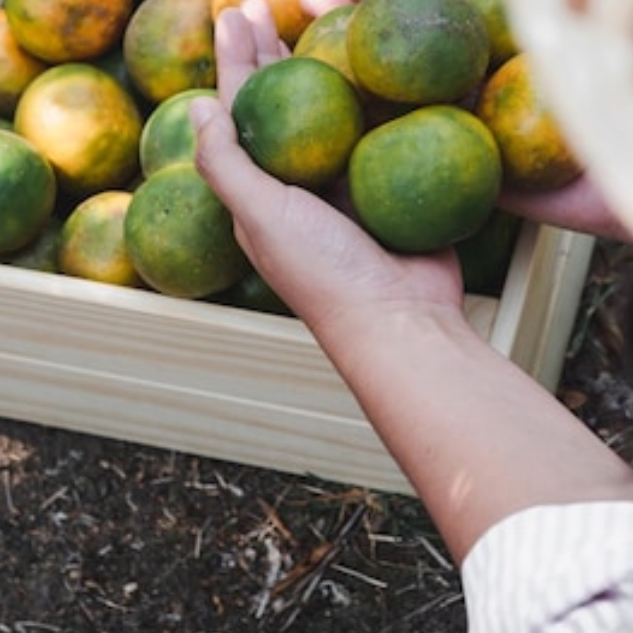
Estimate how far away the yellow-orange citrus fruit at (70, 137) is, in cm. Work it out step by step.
Edges: (38, 75), (128, 182)
Physical size ≈ 21.7 cm
Size in pixels = √((128 - 38)² + (182 - 75)²) = 140 px
Focal length ≈ 1590 px
Distance from the camera = focal length · physical size / size in pixels = 1590 · 21.7 / 140 = 246.4 cm
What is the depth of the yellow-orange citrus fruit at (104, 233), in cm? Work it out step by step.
Edges: (110, 191), (110, 284)
Physical size ≈ 13.9 cm
Size in pixels = 284 - 191 = 93 px
Distance from the camera = focal length · physical size / size in pixels = 1590 · 13.9 / 93 = 237.6 cm
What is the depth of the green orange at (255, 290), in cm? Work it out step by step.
Edges: (248, 272), (290, 316)
Physical size ≈ 9.0 cm
Size in pixels = √((290 - 248)² + (316 - 272)²) = 61 px
Distance from the camera = focal length · physical size / size in pixels = 1590 · 9.0 / 61 = 234.6 cm
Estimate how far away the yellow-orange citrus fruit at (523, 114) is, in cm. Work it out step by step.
Edges: (501, 64), (562, 187)
Physical size ≈ 19.3 cm
Size in pixels = √((562 - 501)² + (187 - 64)²) = 137 px
Distance from the camera = focal length · physical size / size in pixels = 1590 · 19.3 / 137 = 224.0 cm
